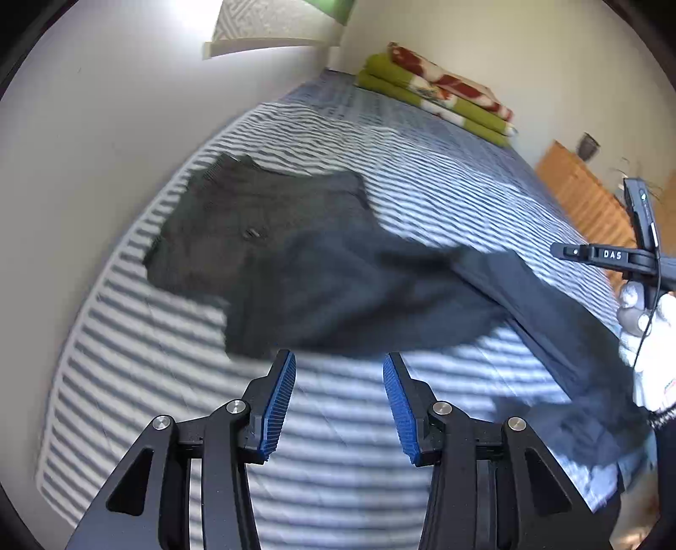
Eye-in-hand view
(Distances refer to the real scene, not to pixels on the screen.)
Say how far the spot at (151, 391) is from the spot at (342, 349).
Around 7.9 in
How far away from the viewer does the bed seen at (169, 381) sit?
Around 7.9 in
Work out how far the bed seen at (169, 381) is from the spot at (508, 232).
Around 25.9 in
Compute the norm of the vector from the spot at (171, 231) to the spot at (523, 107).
Around 80.2 in
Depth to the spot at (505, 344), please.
Around 12.0 in
